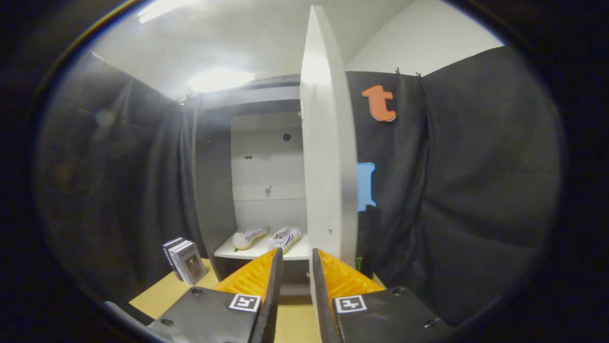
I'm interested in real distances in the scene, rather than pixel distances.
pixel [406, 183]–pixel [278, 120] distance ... 77.4 centimeters
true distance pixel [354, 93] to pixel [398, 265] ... 127.7 centimeters
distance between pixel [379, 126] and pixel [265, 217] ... 78.8 centimeters
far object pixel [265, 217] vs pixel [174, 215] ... Pixel [174, 215]
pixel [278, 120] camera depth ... 81.5 centimeters
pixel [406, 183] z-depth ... 86.3 centimeters
